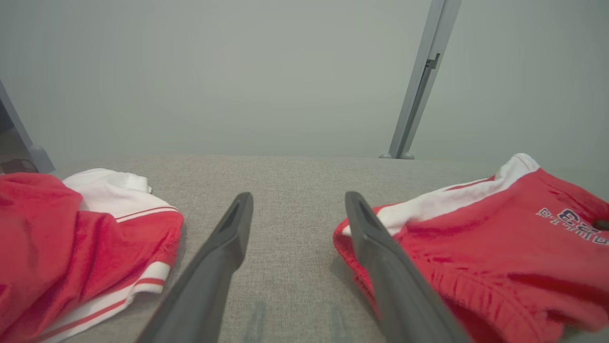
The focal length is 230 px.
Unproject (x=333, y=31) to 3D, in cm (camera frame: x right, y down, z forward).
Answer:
(6.2, -32.9, 49.7)

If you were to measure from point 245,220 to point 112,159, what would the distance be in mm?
330

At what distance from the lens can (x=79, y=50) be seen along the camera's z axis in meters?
0.470

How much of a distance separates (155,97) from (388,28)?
0.557m

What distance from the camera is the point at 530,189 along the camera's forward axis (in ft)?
0.876

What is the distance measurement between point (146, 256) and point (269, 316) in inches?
3.51

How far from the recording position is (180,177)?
275 mm

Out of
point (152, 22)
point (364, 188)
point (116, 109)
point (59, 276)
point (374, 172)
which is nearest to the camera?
point (59, 276)

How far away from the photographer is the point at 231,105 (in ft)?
1.849

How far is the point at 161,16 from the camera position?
17.93 inches

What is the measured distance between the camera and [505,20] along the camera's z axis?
507 mm

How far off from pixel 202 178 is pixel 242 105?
346mm

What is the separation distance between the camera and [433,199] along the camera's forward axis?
0.602 ft

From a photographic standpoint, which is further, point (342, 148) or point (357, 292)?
point (342, 148)

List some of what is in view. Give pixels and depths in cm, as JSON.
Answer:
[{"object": "grey metal post", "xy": [418, 85], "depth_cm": 57.8}]

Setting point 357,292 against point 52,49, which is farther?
point 52,49

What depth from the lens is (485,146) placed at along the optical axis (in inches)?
26.97

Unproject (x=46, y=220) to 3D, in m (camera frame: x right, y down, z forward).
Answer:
(-0.186, 0.027, 0.157)
